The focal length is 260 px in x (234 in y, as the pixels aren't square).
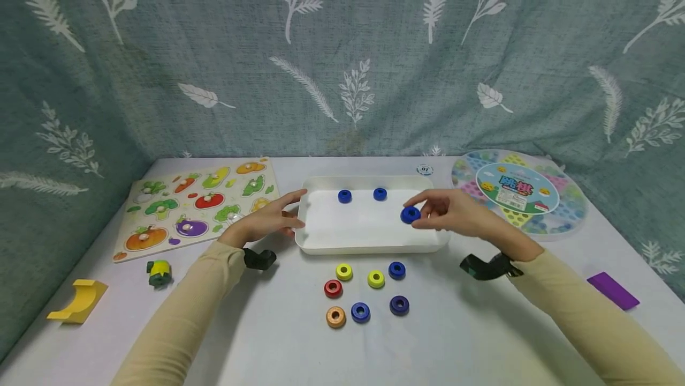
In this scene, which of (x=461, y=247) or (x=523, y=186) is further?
(x=523, y=186)

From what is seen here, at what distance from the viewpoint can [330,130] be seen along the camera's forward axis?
2.018 ft

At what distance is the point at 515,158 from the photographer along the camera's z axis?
636 millimetres

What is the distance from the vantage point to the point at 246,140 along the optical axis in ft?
2.06

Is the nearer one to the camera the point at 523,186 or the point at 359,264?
the point at 359,264

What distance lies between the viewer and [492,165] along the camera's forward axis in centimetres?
61.8

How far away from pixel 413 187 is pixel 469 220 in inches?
10.01

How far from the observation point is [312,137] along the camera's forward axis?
0.62m

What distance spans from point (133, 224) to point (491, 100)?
2.611ft

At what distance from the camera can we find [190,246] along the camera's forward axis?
46.1 cm

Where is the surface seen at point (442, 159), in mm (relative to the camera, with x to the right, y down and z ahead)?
(227, -91, 642)

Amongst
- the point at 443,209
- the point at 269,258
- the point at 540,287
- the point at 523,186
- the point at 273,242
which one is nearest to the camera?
the point at 540,287

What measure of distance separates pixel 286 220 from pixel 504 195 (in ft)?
1.47

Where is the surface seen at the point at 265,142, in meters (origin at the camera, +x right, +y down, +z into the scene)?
(-0.207, -0.136, 0.627)

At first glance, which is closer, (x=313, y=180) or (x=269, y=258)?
(x=269, y=258)

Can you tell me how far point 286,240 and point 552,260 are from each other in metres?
0.39

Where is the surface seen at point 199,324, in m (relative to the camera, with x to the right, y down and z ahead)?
(-0.172, 0.166, 0.295)

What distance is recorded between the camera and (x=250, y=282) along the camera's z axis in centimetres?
42.7

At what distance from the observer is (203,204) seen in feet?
1.76

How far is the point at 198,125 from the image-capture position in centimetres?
59.1

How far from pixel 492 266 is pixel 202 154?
0.67 metres

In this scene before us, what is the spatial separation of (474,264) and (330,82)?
18.02 inches

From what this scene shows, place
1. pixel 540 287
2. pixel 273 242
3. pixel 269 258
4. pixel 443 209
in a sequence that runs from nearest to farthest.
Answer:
pixel 540 287 < pixel 443 209 < pixel 269 258 < pixel 273 242
